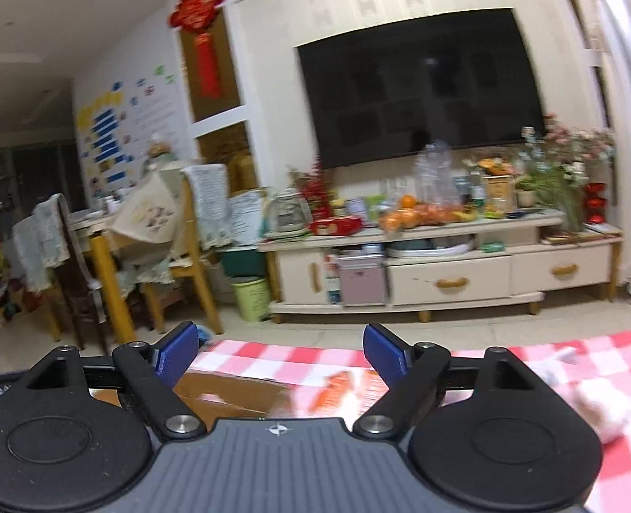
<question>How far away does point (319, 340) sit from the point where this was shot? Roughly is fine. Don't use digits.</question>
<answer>one hundred forty centimetres</answer>
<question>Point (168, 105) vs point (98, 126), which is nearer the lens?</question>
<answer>point (168, 105)</answer>
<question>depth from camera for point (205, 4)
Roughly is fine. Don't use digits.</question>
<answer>one hundred forty-seven centimetres</answer>
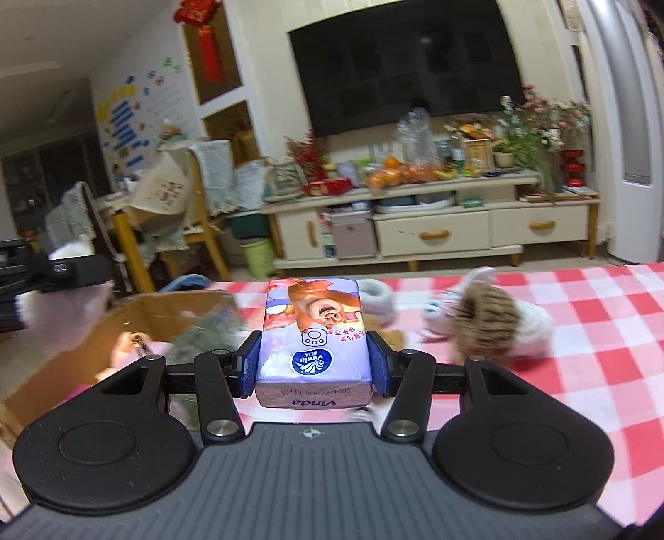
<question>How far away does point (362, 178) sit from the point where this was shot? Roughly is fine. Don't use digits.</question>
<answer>one hundred forty-five centimetres</answer>
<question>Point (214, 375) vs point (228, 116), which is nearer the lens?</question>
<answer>point (214, 375)</answer>
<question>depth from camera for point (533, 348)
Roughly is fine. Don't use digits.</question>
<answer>twenty-three centimetres</answer>
